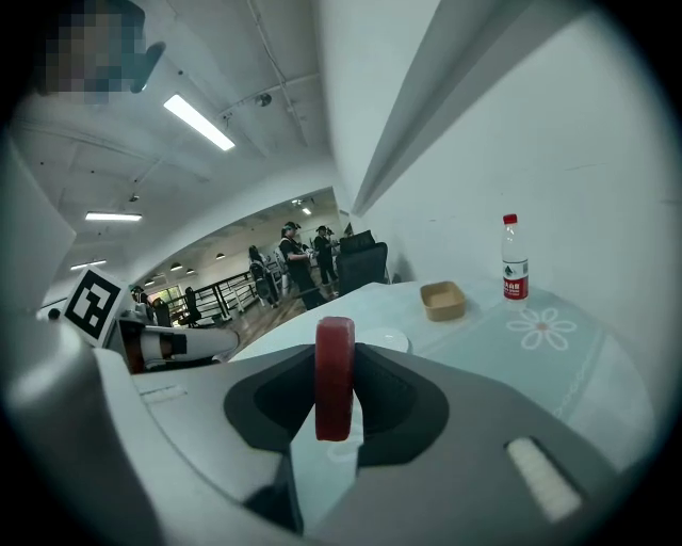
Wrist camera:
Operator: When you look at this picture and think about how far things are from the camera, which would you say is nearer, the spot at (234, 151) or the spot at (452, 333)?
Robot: The spot at (452, 333)
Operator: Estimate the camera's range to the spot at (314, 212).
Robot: 16.0 feet
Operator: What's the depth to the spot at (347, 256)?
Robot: 4.9 feet
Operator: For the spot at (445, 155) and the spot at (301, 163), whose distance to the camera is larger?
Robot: The spot at (301, 163)
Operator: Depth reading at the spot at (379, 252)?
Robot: 4.3 feet
